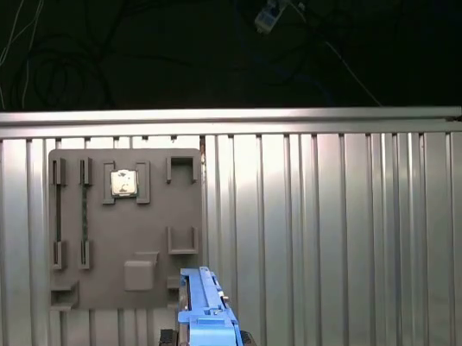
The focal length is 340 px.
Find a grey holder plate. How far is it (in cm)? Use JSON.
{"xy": [117, 236], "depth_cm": 46.1}
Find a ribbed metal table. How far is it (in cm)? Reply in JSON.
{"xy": [324, 259], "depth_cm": 48.0}
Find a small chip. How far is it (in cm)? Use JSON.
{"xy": [123, 182], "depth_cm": 45.0}
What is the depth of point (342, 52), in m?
1.326
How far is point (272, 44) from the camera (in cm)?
131.3
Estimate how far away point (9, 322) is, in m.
0.464
